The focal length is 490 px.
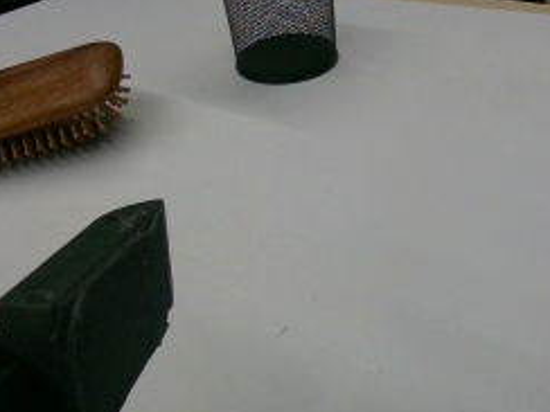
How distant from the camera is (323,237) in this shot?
0.238 metres

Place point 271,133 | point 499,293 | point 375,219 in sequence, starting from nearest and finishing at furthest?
point 499,293 < point 375,219 < point 271,133

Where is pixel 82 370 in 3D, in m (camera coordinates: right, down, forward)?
(-0.025, 0.021, 0.067)

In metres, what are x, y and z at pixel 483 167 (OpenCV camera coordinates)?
(0.116, -0.021, 0.260)

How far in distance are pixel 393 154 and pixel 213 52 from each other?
0.709ft

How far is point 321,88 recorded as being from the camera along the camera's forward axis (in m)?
0.354

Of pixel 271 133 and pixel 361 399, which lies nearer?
pixel 361 399

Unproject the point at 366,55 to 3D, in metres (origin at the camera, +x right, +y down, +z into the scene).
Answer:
(0.074, -0.122, 0.388)

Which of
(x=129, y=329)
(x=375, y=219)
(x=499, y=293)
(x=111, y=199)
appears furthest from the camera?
(x=111, y=199)

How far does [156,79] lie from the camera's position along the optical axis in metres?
0.399

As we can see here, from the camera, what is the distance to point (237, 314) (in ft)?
0.694

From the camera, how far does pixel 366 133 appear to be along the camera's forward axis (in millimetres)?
300

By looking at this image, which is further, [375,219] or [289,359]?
[375,219]

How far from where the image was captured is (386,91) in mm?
337

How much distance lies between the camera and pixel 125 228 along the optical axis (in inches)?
3.24

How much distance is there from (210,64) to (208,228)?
0.202 m

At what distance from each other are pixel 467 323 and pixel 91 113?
0.807 feet

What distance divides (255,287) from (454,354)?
88mm

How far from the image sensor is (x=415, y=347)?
18.5cm

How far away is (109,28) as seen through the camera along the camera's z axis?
50.5 cm

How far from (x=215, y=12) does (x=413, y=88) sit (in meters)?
0.262

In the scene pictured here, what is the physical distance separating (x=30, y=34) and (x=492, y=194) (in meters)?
0.478
